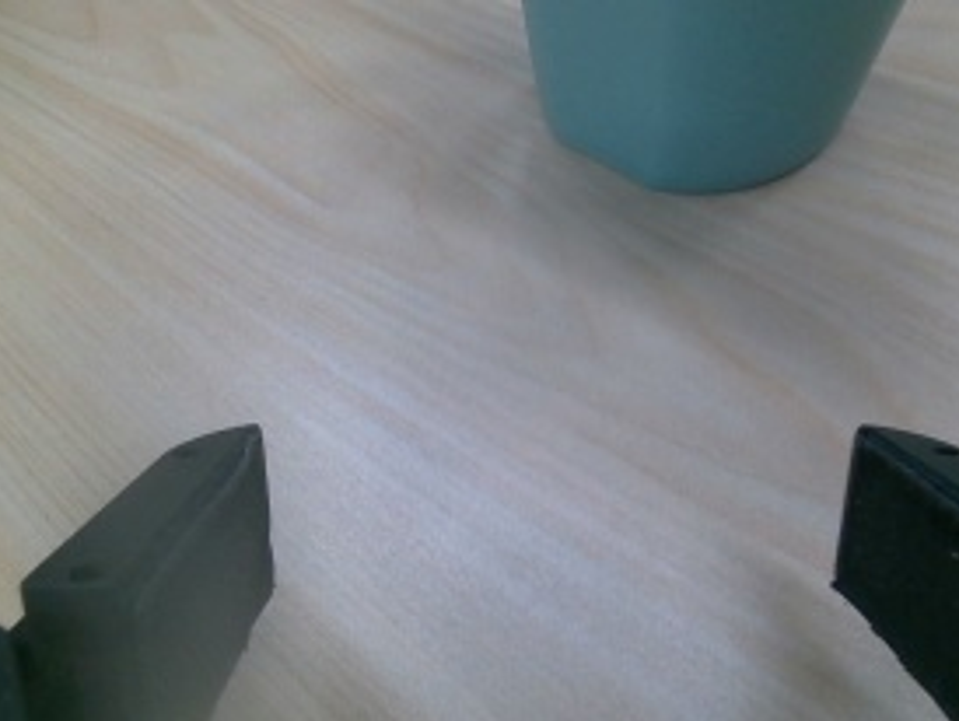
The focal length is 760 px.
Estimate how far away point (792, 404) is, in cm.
13.6
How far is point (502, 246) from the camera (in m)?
0.163
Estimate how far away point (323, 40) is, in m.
0.210
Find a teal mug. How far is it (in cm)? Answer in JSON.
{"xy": [698, 89], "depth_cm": 14.1}
